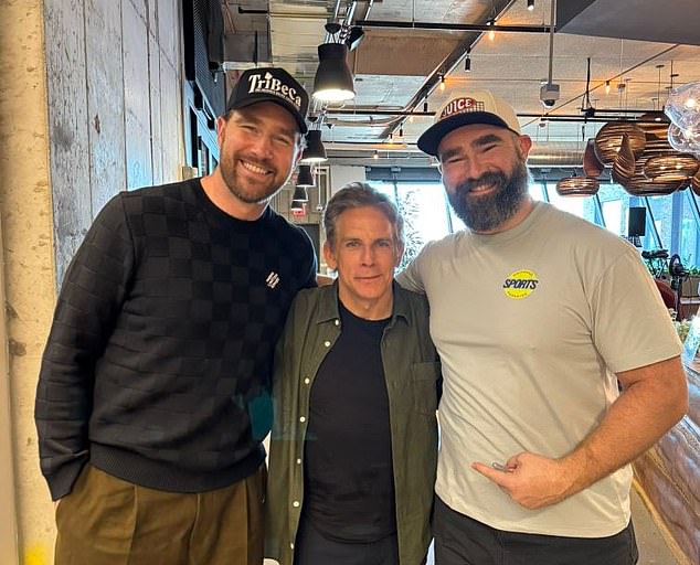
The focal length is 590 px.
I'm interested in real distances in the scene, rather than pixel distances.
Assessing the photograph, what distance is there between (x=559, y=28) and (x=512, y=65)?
4.46 meters

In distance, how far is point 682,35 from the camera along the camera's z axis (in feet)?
8.98

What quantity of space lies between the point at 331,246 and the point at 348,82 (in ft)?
9.37

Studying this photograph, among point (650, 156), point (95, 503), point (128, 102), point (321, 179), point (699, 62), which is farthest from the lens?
point (321, 179)

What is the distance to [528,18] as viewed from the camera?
5445mm

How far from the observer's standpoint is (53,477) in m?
1.42

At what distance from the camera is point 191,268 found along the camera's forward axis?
1.48 meters

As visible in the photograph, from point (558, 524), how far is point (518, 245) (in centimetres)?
68

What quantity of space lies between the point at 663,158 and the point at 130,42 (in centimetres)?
344

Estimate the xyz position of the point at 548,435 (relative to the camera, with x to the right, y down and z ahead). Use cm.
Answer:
(48, 37, 141)

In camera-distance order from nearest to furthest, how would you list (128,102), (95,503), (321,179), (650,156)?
1. (95,503)
2. (128,102)
3. (650,156)
4. (321,179)

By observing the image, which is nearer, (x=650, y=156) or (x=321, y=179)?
(x=650, y=156)

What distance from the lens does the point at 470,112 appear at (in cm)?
156

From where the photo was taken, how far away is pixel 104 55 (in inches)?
84.0

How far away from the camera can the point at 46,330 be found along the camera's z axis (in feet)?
5.39

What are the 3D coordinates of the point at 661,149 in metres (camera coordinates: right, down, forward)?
(2.17, -0.93, 4.11)

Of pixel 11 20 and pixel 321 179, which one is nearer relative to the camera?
pixel 11 20

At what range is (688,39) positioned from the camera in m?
2.77

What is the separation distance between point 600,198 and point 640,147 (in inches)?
514

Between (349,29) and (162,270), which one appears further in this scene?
(349,29)

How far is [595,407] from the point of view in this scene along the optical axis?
1419 millimetres

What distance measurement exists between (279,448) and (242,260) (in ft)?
1.73

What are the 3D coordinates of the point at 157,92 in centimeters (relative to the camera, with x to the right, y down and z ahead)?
(-102, -101, 313)
